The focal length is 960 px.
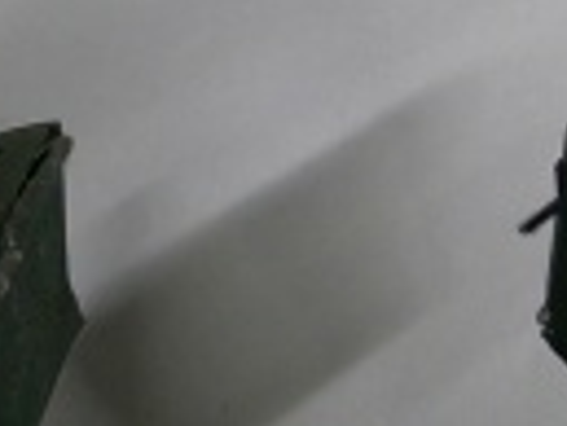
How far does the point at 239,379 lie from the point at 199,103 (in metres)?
0.04

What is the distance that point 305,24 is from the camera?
133 millimetres

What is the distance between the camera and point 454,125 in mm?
137

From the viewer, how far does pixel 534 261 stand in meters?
0.14

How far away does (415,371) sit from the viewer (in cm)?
13.1

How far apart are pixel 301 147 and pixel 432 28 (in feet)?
0.09

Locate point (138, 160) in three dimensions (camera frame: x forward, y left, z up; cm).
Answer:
(12.5, 1.9, 0.7)

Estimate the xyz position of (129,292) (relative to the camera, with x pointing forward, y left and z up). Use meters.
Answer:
(0.123, 0.020, -0.010)

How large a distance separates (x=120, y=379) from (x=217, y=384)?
0.041ft

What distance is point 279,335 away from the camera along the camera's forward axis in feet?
0.42

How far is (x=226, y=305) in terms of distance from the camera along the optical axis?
0.13 metres

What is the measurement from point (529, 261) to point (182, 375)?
0.05 m

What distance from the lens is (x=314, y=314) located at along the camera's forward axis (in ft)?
0.42

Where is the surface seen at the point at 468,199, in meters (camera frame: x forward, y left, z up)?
(0.136, -0.026, 0.002)

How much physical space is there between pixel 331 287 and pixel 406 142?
0.91 inches

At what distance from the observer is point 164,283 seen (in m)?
0.12

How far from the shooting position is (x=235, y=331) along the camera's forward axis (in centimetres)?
12.6

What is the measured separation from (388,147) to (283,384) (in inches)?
1.40
